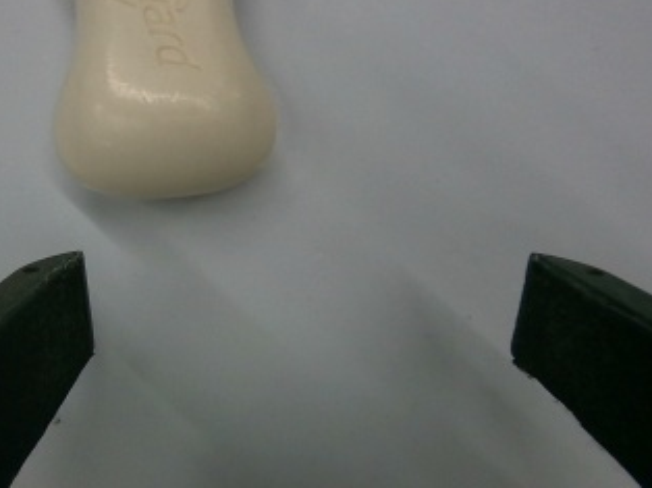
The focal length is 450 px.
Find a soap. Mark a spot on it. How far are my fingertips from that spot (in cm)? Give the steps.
Where the fingertips would meet: pixel (296, 264), depth ≈ 11.2 cm
Soap: pixel (165, 104), depth ≈ 9.6 cm
Ahead = object depth - fingertip depth = 9.6 - 11.2 = -1.6 cm
Right of the fingertips ≈ -2.9 cm
Down from the fingertips ≈ -3.5 cm
Total distance = √(ahead² + right² + down²) = √((-1.6)² + (-2.9)² + (-3.5)²) = 4.8 cm
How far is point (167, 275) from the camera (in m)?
0.11
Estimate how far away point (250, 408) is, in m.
0.11
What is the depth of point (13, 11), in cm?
13.1
